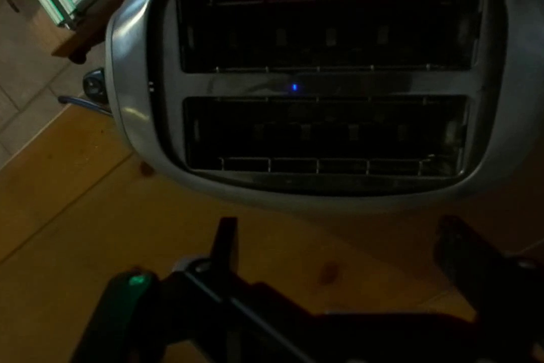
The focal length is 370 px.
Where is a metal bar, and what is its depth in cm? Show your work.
Position in the image: (323, 84)
Endpoints: (184, 85), (480, 84)
Apparent size = sqrt((480 - 184)^2 + (85 - 84)^2) = 296 px
Real size ≈ 14.1 cm
Distance from the camera = focal length * real size / apparent size = 370 * 14.1 / 296 = 17.6 cm
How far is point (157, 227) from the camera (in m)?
0.41
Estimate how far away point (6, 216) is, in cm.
43.7
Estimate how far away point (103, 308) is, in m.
0.10
